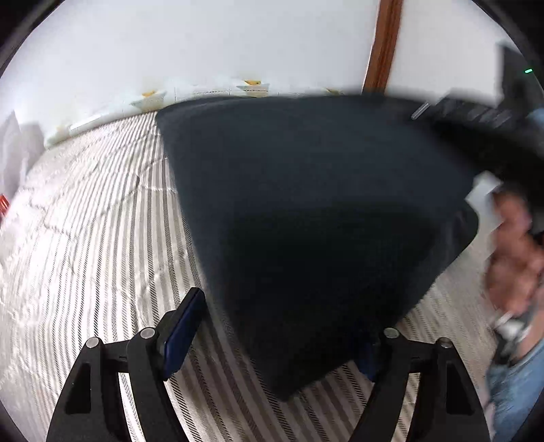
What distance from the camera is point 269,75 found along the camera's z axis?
43.4 centimetres

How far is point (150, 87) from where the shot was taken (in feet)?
1.12

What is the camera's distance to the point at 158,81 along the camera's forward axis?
0.34 metres

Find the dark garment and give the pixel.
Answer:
[305, 210]

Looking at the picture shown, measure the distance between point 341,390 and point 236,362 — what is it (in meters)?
0.06

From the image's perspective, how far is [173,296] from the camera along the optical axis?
0.384 ft

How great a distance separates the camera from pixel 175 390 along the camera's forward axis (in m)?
0.08

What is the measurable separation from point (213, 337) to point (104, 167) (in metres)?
0.26

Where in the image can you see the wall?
[204, 44]

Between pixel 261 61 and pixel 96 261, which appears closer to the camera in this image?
pixel 96 261

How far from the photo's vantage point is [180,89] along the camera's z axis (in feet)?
1.17

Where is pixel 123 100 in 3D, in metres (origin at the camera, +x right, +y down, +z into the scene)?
(-0.334, -0.312, 0.316)

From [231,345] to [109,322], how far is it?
0.08 metres

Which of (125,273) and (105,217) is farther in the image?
(105,217)

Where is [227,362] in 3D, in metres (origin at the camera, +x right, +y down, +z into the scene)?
(-0.022, 0.068, 0.096)

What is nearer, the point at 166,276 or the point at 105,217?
the point at 166,276

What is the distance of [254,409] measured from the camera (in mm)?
81

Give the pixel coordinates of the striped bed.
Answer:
(85,238)

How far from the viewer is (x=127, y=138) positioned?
0.26 m

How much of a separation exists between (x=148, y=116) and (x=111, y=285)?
0.40 meters
